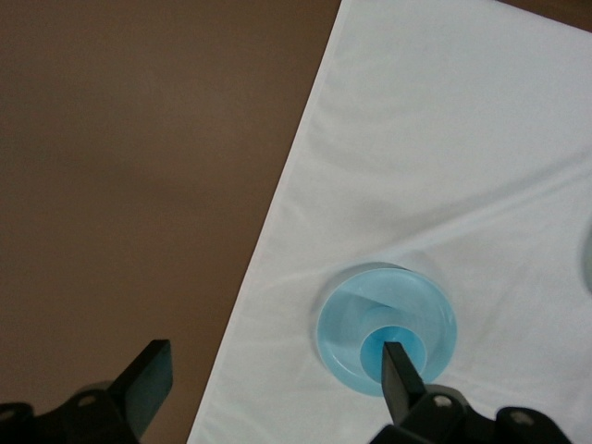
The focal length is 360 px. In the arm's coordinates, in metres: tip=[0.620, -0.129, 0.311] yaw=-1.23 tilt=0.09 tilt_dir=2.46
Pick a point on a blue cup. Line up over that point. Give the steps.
Blue cup: at (385, 304)
Spot straight below the gripper: (309, 240)
Gap right in the picture ≈ 0.100 m
Gap up in the picture ≈ -0.088 m
Picture right, in the arm's axes = (cos(yaw), sin(yaw)) = (cos(-1.23), sin(-1.23)) = (0.334, -0.942)
Picture up, in the arm's axes = (-sin(yaw), cos(yaw)) = (0.942, 0.334)
Move = gap right * picture right + gap up * picture up = 0.100 * (0.334, -0.942) + (-0.088) * (0.942, 0.334) = (-0.049, -0.124) m
New position = tip + move = (0.620, -0.129) + (-0.049, -0.124) = (0.571, -0.253) m
Distance to move = sqrt((-0.049)^2 + (-0.124)^2) = 0.133 m
Lined up before moving (within 0.02 m)? 0.133 >= 0.02, so no
